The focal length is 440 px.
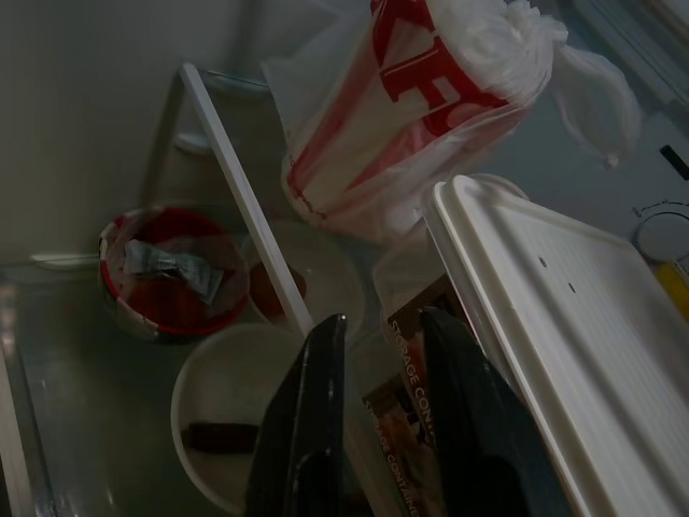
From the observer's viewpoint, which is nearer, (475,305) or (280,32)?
(475,305)

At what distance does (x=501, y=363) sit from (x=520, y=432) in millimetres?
66

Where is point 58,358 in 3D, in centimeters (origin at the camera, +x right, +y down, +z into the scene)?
(-23.8, 8.7, 35.9)

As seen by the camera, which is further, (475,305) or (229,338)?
(229,338)

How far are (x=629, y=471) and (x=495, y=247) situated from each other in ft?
0.255

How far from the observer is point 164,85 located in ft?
0.905

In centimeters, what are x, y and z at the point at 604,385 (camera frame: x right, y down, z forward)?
(8.9, 4.5, 14.8)

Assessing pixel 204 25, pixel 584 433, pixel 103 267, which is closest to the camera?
pixel 584 433

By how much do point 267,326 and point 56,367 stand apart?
17.4 cm

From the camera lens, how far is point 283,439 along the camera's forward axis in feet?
0.232

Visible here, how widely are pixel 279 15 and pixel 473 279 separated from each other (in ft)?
0.703

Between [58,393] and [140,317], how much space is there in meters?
0.086

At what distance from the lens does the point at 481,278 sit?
15.1 cm

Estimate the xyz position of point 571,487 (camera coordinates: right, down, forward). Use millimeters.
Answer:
(61, 63, 116)

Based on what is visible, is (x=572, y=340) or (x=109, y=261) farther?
(x=109, y=261)

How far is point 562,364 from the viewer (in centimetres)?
13.8

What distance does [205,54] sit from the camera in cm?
26.9

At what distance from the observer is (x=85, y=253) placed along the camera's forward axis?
38.0 centimetres

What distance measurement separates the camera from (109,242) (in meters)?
0.364

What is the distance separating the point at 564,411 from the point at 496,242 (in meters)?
0.062

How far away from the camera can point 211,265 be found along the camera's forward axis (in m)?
0.408

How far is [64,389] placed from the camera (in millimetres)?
350

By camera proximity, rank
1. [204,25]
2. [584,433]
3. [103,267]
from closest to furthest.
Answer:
[584,433] < [204,25] < [103,267]
